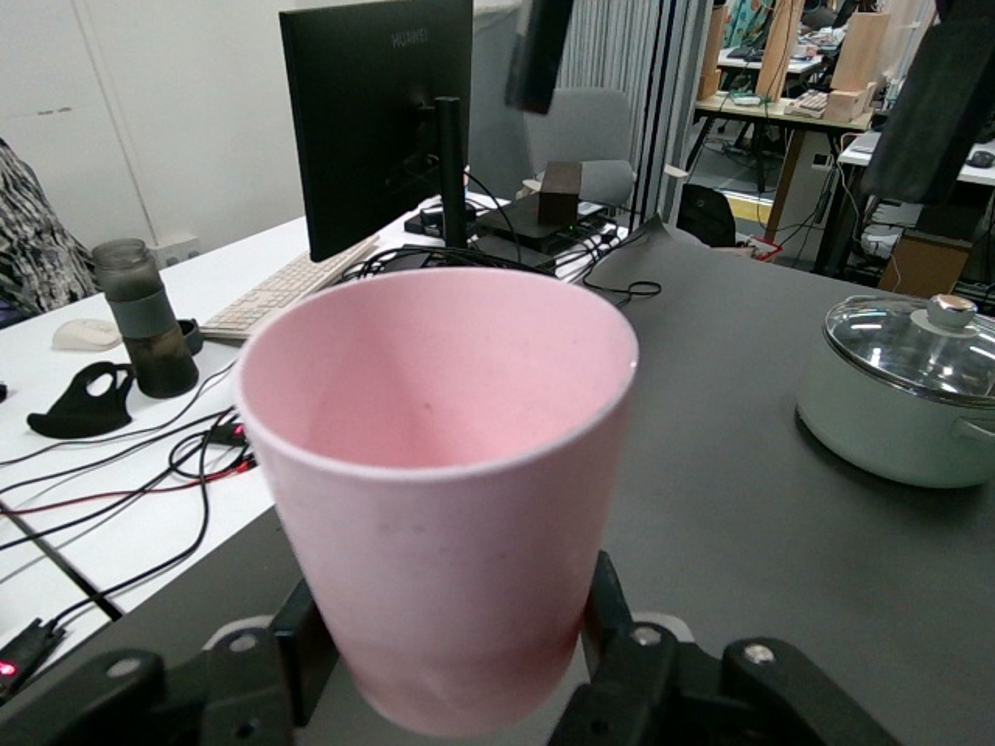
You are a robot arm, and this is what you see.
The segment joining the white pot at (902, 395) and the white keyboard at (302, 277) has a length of 95.8 centimeters.
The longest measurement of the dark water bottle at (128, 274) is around 22.0 centimeters.
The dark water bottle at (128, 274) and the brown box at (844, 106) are 250.1 centimeters apart.
